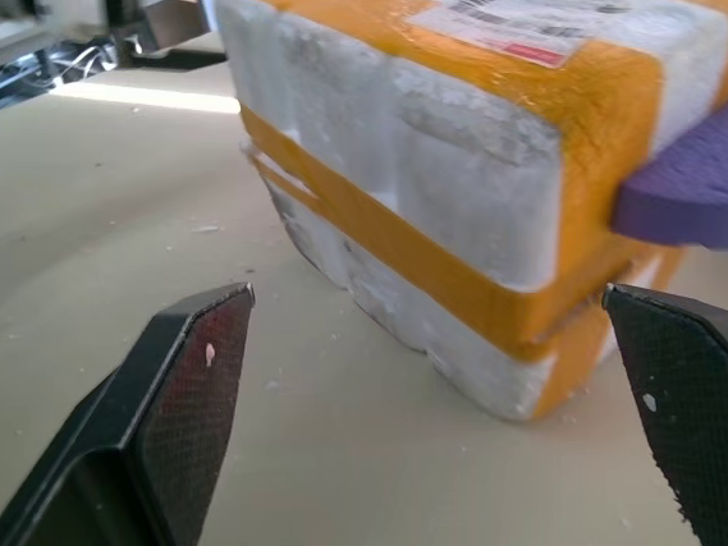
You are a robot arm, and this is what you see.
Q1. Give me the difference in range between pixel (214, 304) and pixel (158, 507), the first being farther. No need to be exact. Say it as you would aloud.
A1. Two centimetres

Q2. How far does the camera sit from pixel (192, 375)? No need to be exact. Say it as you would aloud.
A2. Seven centimetres

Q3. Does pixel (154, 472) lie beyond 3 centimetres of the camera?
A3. Yes

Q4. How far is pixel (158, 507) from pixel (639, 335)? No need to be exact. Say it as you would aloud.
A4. Eight centimetres

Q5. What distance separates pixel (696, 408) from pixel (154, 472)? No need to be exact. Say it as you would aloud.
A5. Eight centimetres

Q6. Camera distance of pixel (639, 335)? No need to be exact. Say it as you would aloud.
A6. Nine centimetres

